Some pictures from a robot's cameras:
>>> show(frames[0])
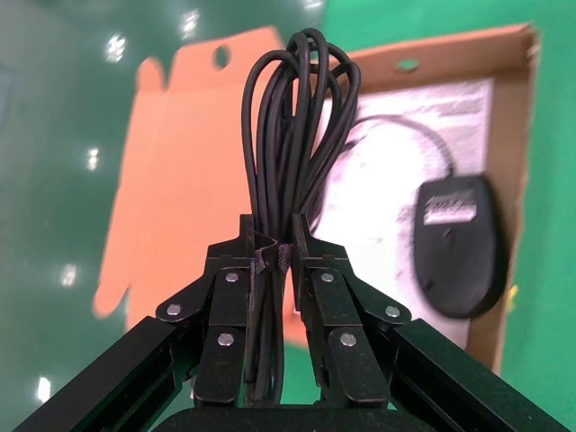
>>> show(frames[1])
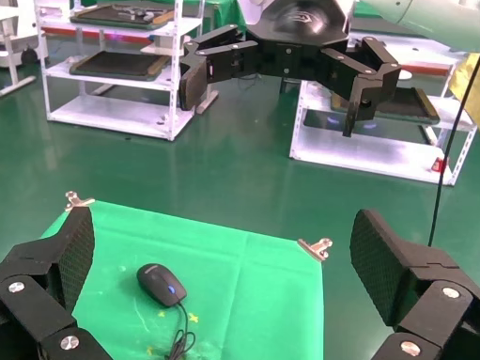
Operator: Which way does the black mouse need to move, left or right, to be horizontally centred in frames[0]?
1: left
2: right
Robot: 1
